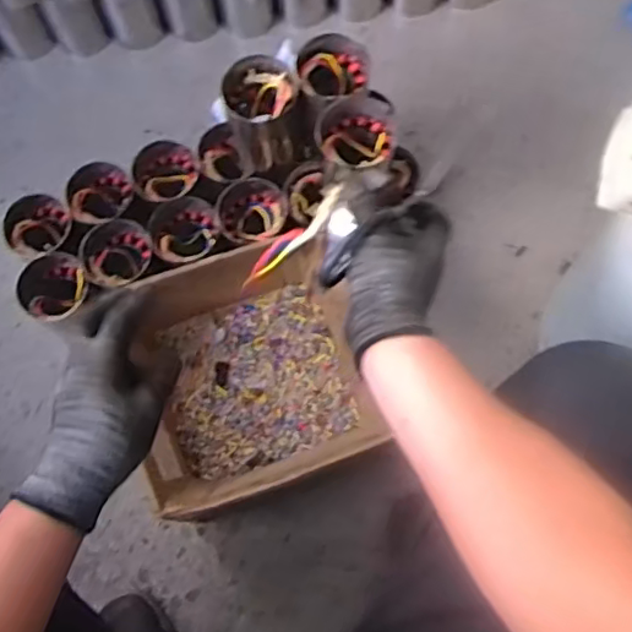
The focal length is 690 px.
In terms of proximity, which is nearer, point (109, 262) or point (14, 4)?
point (109, 262)

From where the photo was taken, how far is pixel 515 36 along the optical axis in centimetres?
112.7

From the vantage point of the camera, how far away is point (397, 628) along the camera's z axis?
524 mm

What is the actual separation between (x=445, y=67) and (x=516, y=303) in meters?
0.407

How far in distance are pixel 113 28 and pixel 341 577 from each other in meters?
0.892

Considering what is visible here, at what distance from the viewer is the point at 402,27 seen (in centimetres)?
112.3

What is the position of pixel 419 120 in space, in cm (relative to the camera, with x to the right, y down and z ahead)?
(16.1, -30.4, 107.9)

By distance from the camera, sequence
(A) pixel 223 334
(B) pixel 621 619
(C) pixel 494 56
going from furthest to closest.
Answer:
(C) pixel 494 56
(A) pixel 223 334
(B) pixel 621 619

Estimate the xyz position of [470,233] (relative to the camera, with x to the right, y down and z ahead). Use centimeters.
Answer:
(22.5, -12.0, 101.1)

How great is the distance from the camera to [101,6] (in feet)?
3.424

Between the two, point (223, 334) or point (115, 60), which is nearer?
point (223, 334)

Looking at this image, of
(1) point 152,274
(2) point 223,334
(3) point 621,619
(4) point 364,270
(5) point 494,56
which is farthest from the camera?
(5) point 494,56

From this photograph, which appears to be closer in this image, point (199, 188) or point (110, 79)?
point (199, 188)

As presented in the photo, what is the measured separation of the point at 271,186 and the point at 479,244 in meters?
0.315

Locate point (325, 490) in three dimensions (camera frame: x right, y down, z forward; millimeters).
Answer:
(12, 227, 903)

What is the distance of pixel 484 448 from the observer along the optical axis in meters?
0.448

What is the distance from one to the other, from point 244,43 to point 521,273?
0.580 metres

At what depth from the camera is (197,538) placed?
0.886m

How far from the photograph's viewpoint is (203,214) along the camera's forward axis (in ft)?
3.051

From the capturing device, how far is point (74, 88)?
1.199 meters

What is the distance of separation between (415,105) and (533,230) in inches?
10.66

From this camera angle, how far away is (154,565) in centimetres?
87.7

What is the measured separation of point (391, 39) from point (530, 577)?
0.927 meters
